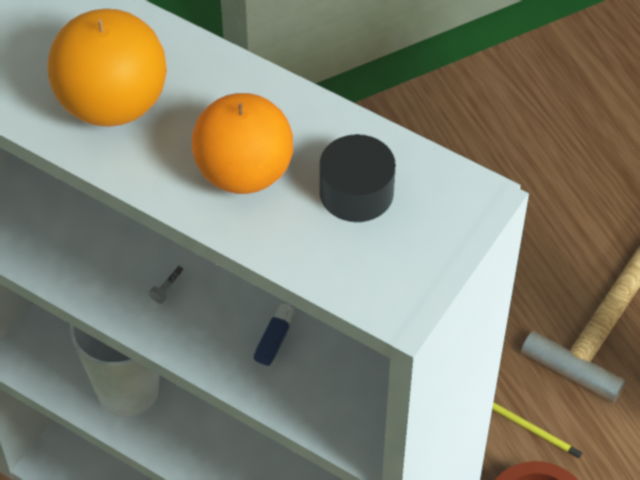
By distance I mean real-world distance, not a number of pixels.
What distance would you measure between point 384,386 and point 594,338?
0.557m

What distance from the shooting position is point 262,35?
2.941 m

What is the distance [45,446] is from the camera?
176.4cm

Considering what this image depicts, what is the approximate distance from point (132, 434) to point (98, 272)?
0.211 m

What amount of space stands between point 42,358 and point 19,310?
0.171ft

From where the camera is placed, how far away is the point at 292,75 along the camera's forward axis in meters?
1.231

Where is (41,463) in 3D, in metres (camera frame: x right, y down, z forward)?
(-0.282, 0.226, 1.753)

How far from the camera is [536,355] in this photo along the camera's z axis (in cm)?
182.4

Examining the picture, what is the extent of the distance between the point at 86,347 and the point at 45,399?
0.080m

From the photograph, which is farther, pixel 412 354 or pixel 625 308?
pixel 625 308

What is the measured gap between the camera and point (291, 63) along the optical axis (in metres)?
3.040

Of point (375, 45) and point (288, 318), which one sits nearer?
point (288, 318)

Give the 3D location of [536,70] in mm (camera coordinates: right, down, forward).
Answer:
(258, -202, 2069)

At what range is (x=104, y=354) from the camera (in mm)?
1549

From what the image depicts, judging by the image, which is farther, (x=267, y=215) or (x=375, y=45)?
(x=375, y=45)

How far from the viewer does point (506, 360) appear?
1842mm

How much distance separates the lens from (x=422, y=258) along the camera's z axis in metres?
1.143

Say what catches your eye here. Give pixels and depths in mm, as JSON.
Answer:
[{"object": "cap", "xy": [357, 178], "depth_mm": 1141}, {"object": "pen", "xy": [536, 430], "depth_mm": 1786}]
